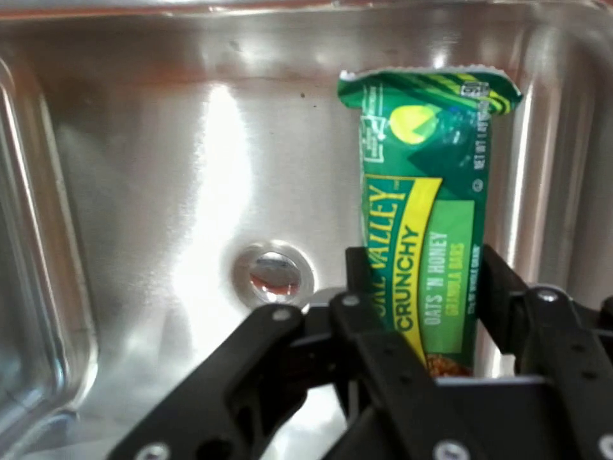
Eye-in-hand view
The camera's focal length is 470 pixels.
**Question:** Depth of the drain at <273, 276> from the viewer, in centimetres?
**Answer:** 36.4 centimetres

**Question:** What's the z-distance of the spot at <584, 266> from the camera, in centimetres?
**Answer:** 24.4 centimetres

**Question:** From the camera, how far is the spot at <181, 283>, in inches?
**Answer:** 15.3 inches

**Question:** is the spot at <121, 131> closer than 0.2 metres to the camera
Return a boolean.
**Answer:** false

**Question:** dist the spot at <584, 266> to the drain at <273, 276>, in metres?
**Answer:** 0.213 metres

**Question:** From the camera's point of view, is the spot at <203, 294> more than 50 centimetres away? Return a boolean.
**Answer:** false

